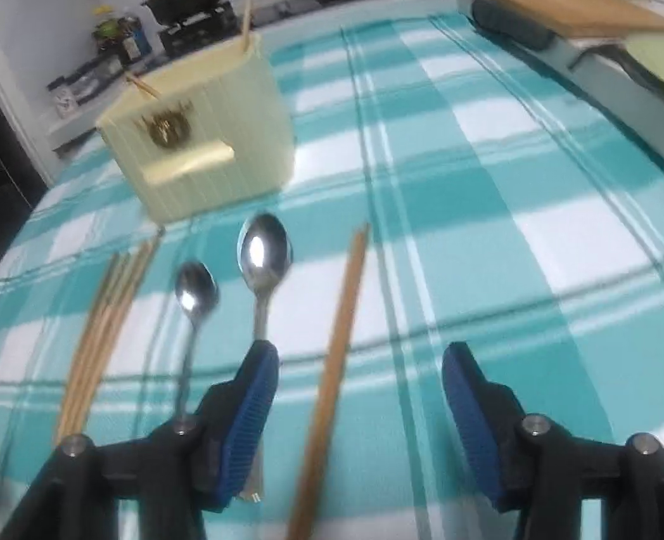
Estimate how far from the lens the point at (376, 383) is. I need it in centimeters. approx. 20 cm
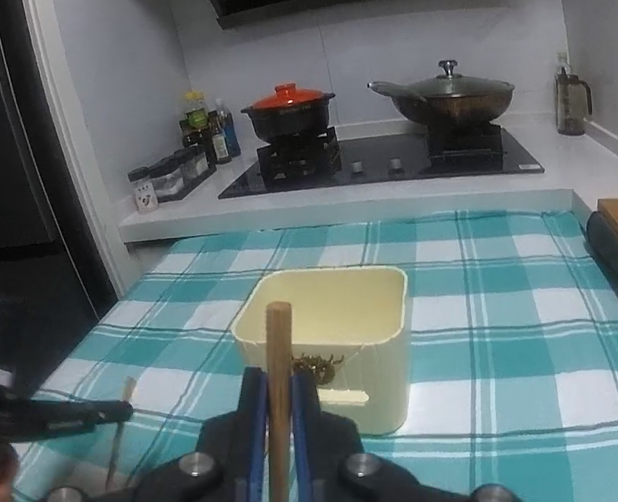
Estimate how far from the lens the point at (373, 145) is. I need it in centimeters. approx. 118 cm
